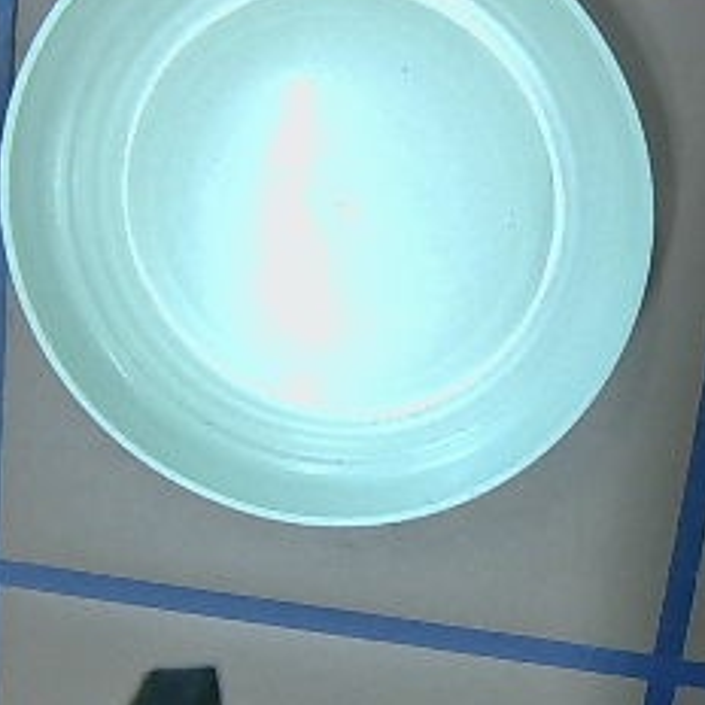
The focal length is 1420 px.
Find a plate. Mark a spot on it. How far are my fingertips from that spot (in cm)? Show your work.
Where the fingertips would meet: at (648, 693), depth ≈ 15.9 cm
Plate: at (329, 162), depth ≈ 44.1 cm
Forward = object depth − fingertip depth = 44.1 − 15.9 = 28.2 cm
Right of the fingertips ≈ -7.9 cm
Down from the fingertips ≈ -9.6 cm
Total distance = √(forward² + right² + down²) = √(28.2² + (-7.9)² + (-9.6)²) = 30.8 cm
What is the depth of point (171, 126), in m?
0.438
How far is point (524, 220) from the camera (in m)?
0.442
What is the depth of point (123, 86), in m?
0.431
